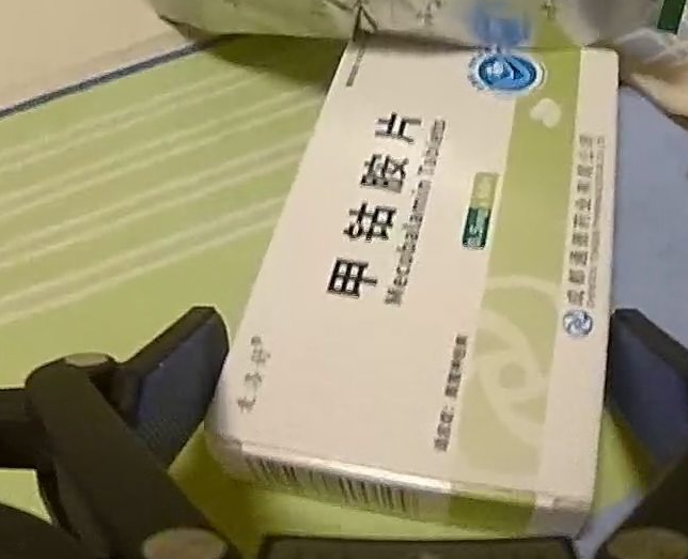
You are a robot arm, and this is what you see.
How far does point (172, 357) lie from the point of view of this shot?
[1] 6.1 cm [2] 13.0 cm
[2] 13.0 cm
What distance is there between point (533, 515) and point (172, 357)?
[1] 1.0 cm [2] 6.7 cm [3] 3.5 cm [4] 1.9 cm
[2] 6.7 cm
depth of point (265, 398)
[1] 14.5 cm [2] 6.7 cm [3] 3.1 cm [4] 31.2 cm
[1] 14.5 cm
How much distance separates the camera from point (350, 101)?
[1] 18.6 cm [2] 40.3 cm [3] 59.3 cm [4] 27.4 cm
[1] 18.6 cm
Please tell me the depth of point (133, 143) as seen from the camera.
[1] 11.7 cm [2] 41.0 cm [3] 21.9 cm [4] 76.9 cm
[3] 21.9 cm
Give me the depth of point (423, 214).
[1] 1.9 cm [2] 16.3 cm [3] 7.9 cm [4] 3.8 cm
[2] 16.3 cm
Need depth of point (244, 525) from the camera.
[1] 65.0 cm [2] 32.0 cm [3] 15.7 cm
[3] 15.7 cm
Determine whether point (533, 515) is positioned at a distance of less than 5.9 cm from the camera.
[1] No [2] Yes
[1] No
